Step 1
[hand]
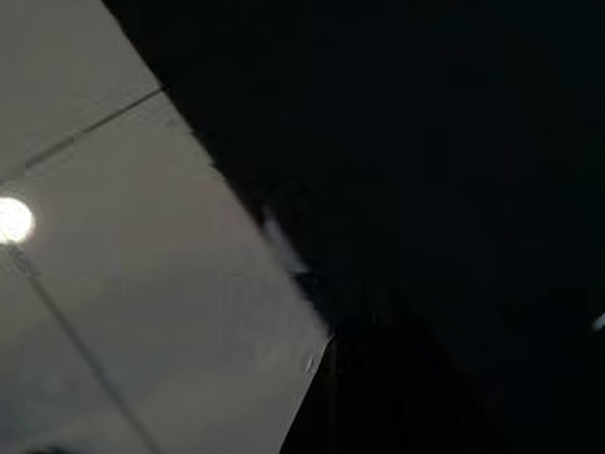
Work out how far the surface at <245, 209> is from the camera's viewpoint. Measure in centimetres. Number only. 61.9
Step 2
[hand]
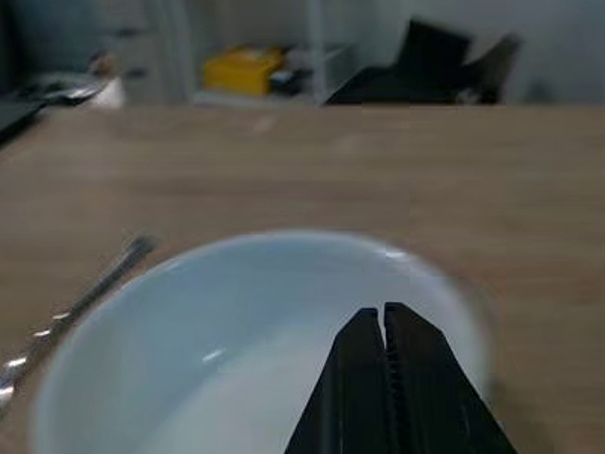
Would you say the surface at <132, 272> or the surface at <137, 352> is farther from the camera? surface at <132, 272>
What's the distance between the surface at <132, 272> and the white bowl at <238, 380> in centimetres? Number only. 12.6
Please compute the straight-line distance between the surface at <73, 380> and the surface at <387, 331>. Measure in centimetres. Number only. 16.8
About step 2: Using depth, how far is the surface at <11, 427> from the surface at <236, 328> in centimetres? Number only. 10.7
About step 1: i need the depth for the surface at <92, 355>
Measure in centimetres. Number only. 58.5
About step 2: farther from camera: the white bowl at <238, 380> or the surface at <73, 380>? white bowl at <238, 380>
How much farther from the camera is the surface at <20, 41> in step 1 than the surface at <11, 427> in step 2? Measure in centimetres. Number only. 33.4
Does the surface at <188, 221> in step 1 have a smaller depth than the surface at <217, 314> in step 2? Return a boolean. false
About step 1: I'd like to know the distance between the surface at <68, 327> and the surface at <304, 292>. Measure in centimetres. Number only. 22.7
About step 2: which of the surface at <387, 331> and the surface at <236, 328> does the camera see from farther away surface at <236, 328>
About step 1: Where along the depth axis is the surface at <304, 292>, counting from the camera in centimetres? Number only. 62.2
